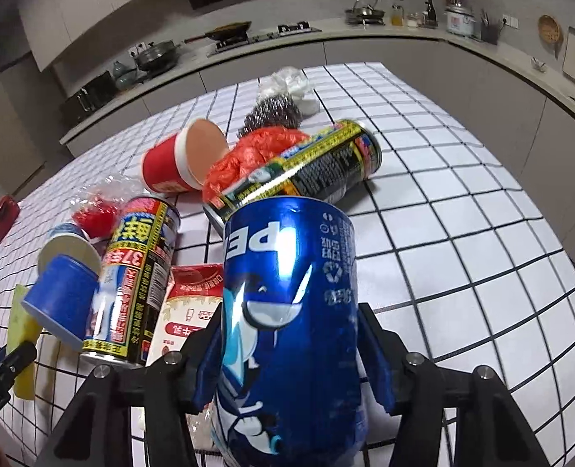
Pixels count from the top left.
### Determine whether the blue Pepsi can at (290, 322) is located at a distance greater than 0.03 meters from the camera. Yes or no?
Yes.

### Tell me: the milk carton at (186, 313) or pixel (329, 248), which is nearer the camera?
Pixel (329, 248).

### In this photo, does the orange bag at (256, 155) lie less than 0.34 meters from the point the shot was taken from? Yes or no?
Yes.

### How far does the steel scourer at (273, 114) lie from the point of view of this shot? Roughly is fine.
0.25 meters.

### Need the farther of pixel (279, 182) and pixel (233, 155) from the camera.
Pixel (233, 155).

